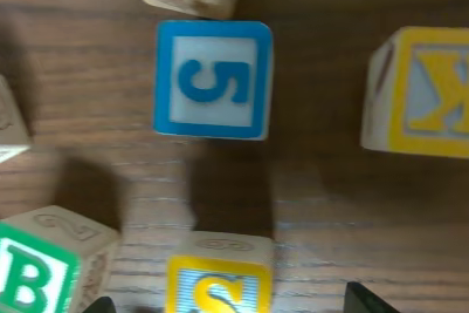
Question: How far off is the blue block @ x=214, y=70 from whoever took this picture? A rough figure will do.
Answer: It's roughly 10cm from the lens.

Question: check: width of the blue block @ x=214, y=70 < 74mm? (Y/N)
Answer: Y

